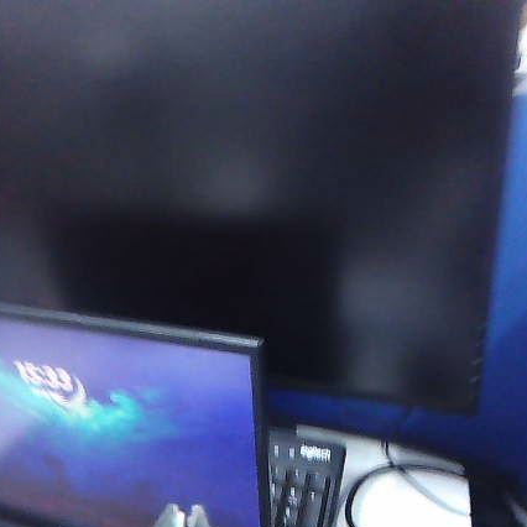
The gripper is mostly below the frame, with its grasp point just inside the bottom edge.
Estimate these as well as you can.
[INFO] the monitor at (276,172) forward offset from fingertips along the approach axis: 35.7 cm
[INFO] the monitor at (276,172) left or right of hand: right
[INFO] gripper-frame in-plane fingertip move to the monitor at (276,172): 3.3 cm right, then 6.4 cm down
